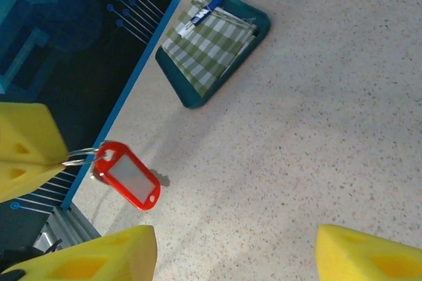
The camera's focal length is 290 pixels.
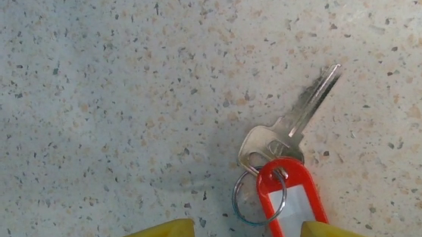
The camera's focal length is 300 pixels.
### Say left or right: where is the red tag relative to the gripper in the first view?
left

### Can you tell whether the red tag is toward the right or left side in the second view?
right

